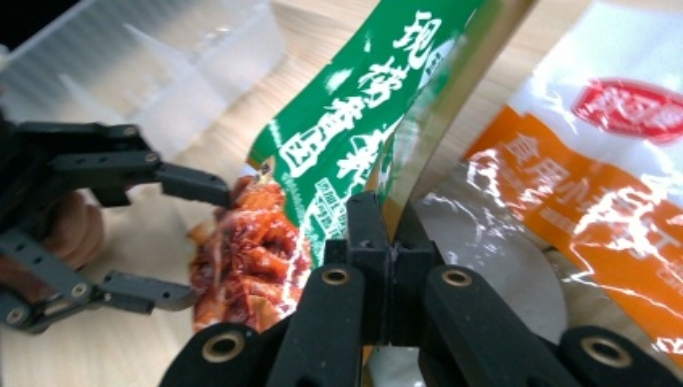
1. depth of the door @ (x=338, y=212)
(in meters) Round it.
I don't see the door anywhere in the frame.
2. What's the distance from my viewpoint to the surface at (x=62, y=279)? (in meters) Round it.
Approximately 0.16 m.
3. Camera-to-surface at (x=632, y=26) range? (in meters) Round it.
The depth is 0.15 m.
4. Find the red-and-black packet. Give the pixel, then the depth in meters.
I can't find the red-and-black packet in this picture.
